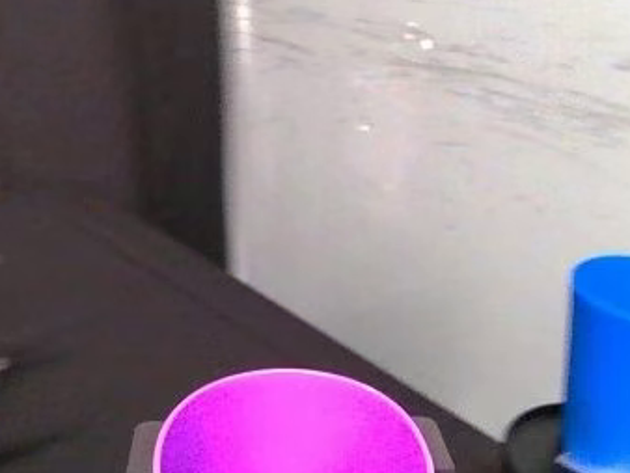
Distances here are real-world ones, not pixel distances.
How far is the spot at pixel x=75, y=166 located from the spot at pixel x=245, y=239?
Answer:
34.1 centimetres.
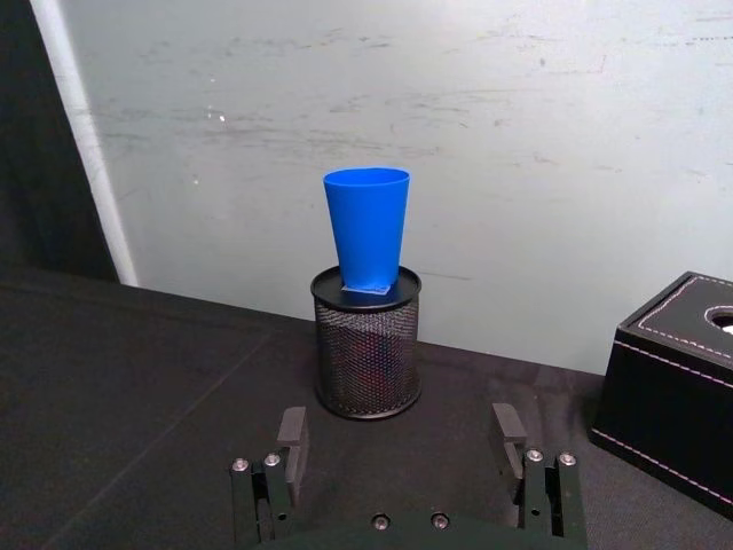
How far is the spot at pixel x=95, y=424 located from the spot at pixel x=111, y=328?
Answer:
16.4 centimetres.
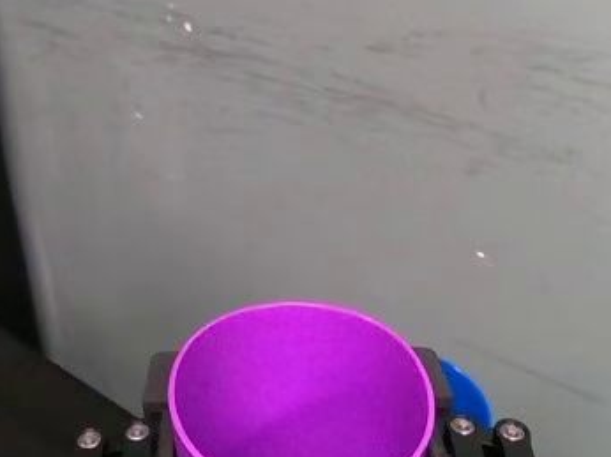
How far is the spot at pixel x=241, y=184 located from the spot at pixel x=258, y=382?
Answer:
55.0 centimetres.
